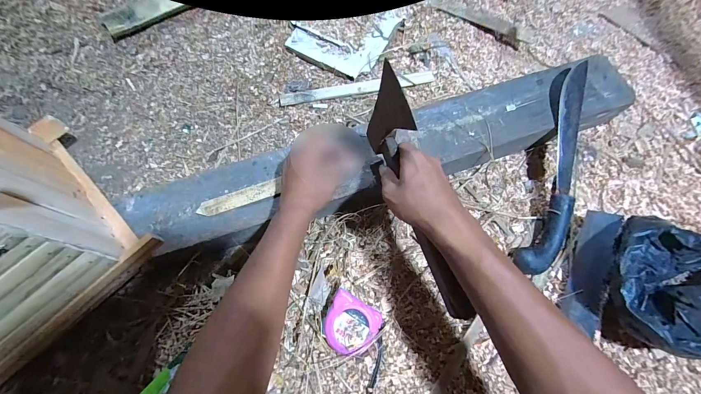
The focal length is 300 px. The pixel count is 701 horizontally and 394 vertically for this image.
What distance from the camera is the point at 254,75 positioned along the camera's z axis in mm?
593

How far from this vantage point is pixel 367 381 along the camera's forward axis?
0.418m

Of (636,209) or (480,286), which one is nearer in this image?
(480,286)

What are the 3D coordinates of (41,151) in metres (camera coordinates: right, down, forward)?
(-0.419, -0.061, 0.406)

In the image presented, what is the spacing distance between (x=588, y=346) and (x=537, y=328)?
4.0 centimetres

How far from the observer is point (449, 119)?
498mm

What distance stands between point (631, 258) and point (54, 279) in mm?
690

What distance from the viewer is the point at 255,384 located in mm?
237

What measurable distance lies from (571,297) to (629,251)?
10.3cm

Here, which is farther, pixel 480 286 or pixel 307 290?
pixel 307 290

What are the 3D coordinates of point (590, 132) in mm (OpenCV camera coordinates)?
(452, -122, 565)

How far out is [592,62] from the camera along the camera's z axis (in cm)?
52.0

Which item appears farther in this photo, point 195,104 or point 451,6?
point 451,6

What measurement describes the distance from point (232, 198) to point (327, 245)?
0.159 meters

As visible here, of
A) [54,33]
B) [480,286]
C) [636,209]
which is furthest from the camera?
[54,33]

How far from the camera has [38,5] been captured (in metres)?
0.585

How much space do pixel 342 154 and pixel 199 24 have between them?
0.451 meters

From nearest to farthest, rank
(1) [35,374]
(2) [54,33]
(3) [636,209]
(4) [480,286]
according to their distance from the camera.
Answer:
(4) [480,286] → (1) [35,374] → (3) [636,209] → (2) [54,33]

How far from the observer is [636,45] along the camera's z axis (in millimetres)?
677

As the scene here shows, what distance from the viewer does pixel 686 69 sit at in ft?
2.038

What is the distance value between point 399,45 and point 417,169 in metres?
0.413

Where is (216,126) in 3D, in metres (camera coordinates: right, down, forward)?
(-0.251, -0.132, 0.563)

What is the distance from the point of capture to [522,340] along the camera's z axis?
0.257 metres
